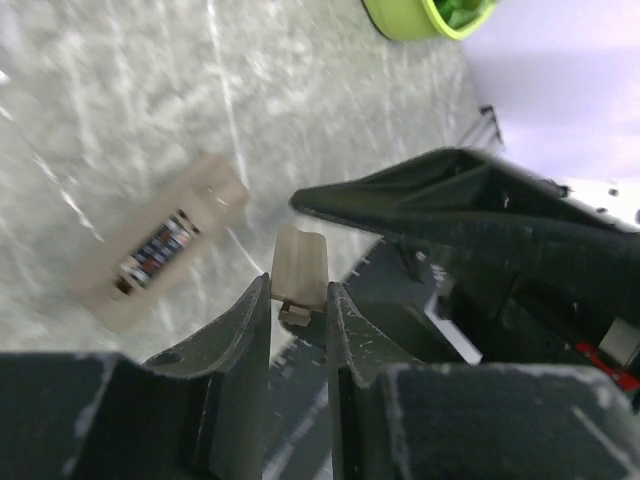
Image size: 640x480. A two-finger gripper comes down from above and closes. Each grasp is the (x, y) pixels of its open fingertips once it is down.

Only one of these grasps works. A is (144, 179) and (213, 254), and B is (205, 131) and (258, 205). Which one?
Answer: A

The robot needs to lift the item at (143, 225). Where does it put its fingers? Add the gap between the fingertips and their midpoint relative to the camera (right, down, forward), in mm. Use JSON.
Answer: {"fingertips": [[128, 193], [198, 271]], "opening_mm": 69, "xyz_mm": [-101, -5, 257]}

